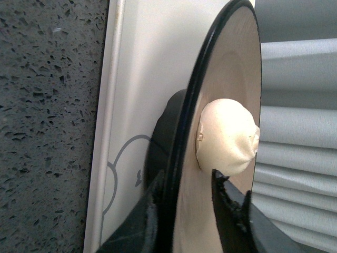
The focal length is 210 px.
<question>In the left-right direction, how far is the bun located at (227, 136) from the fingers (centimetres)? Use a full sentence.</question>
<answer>The side-to-side move that centers the gripper on the bun located at (227, 136) is 3.0 cm to the right.</answer>
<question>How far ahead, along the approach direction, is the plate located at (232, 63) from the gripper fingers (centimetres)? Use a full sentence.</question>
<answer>Counting only the direction the gripper points, the plate located at (232, 63) is ahead of the jaw tips by 8.9 cm.</answer>
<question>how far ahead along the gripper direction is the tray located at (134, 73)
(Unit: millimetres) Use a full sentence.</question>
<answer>Measured along the approach axis, the fingertips are short of the tray located at (134, 73) by 48 mm.</answer>
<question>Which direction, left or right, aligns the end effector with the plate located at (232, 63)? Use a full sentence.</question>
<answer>Horizontally, the plate located at (232, 63) is offset from the gripper to the right.</answer>
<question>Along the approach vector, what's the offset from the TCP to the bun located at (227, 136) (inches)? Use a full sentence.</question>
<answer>The remaining forward travel before the fingers are even with the bun located at (227, 136) is 1.5 in.</answer>
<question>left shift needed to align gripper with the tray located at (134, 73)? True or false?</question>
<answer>true</answer>
